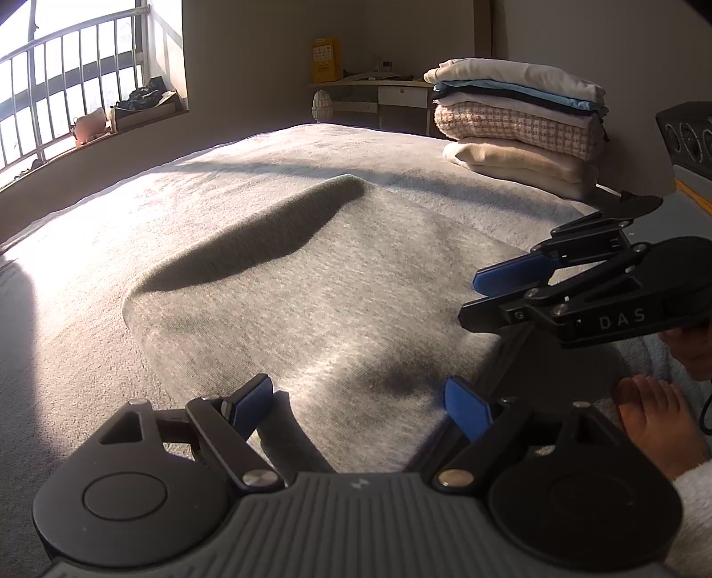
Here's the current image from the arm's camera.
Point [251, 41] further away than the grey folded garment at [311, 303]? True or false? True.
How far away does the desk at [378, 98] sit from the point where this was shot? Around 55.6 inches.
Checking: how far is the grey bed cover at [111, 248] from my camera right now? Around 14.1 inches.
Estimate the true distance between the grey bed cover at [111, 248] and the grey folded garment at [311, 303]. Around 14.2 inches.
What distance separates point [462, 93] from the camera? Around 18.3 inches.
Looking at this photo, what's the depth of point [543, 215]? Around 15.9 inches.
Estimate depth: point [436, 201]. Around 17.1 inches.
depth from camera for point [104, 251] Around 13.9 inches.
